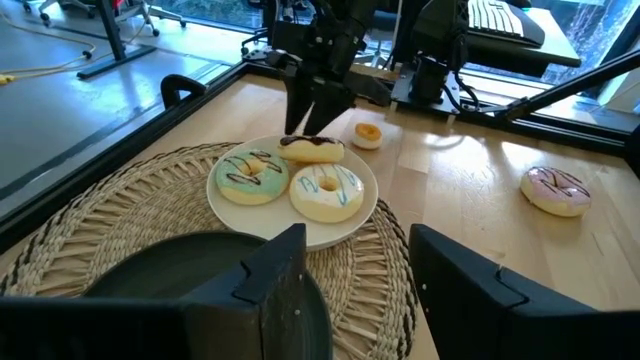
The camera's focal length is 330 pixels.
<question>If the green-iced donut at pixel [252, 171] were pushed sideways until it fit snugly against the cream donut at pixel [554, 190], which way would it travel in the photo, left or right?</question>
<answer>Right.</answer>
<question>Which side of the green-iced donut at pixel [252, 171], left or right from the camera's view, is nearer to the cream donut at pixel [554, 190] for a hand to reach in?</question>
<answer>Right.</answer>
